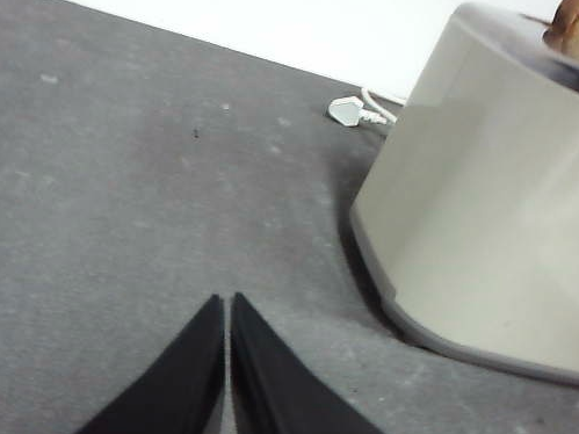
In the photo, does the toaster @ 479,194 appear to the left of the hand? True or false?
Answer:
False
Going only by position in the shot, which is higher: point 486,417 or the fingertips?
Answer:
The fingertips
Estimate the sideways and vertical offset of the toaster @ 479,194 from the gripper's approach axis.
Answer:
Right: 12.9 cm, down: 3.1 cm
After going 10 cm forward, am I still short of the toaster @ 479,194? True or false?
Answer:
True
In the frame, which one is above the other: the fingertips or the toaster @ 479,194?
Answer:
The toaster @ 479,194
